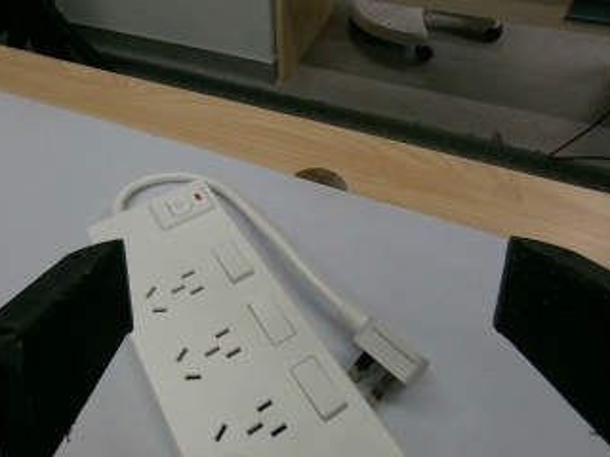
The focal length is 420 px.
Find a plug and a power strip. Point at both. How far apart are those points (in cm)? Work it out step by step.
Plug: at (389, 353), depth ~ 20.1 cm
Power strip: at (254, 389), depth ~ 20.1 cm
Difference across the image ~ 6.8 cm
Depth difference = 20.1 - 20.1 = 0.0 cm
Distance = sqrt(difference across the image**2 + depth difference**2) = sqrt(6.8**2 + 0.0**2) = 6.8 cm
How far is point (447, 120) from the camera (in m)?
1.389
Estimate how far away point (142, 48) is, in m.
1.685
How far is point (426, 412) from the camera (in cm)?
21.5
